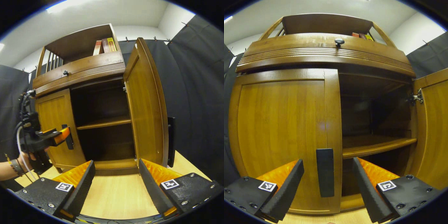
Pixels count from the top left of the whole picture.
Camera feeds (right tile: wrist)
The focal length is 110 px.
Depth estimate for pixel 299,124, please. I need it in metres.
approximately 0.198 m
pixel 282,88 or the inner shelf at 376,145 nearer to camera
pixel 282,88
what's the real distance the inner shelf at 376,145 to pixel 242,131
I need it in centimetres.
approximately 34.6 cm
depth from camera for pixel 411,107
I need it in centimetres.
approximately 29.0 cm
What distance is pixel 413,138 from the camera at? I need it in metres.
approximately 0.265 m
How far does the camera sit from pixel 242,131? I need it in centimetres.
approximately 16.4 cm
